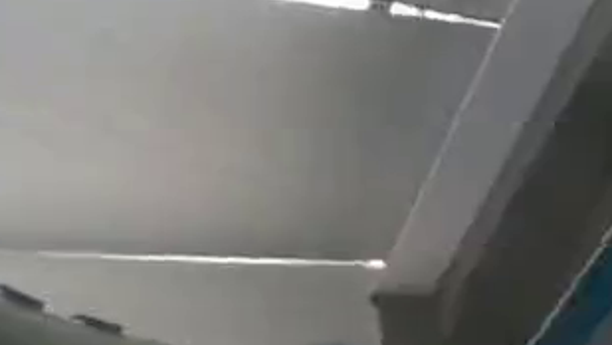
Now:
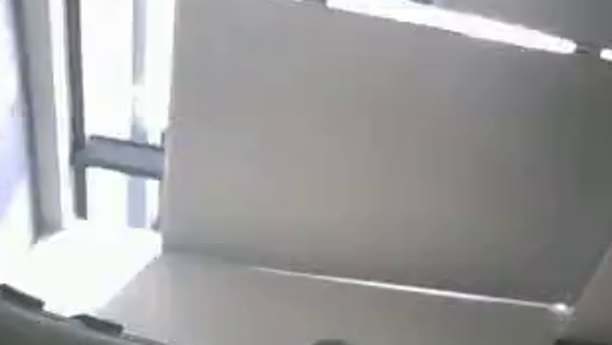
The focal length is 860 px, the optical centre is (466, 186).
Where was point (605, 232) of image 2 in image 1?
[410, 186]
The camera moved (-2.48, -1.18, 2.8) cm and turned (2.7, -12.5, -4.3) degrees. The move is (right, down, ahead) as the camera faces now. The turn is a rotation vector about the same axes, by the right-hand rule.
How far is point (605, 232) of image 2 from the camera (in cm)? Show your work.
In image 1: (410, 186)
Lens distortion: small
Corrected for the turn = (410, 186) rotated by (-2.7, 12.5, 4.3) degrees = (597, 230)
Disparity in x = 597 - 605 = -8 px, too small to triangulate
Estimated depth ~ 345.5 cm
